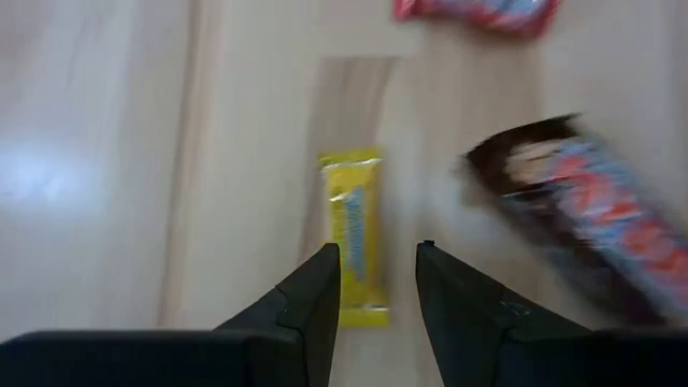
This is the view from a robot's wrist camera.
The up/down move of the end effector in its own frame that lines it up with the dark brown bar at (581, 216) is 0.015 m up.
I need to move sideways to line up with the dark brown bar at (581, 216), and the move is 0.058 m to the right.
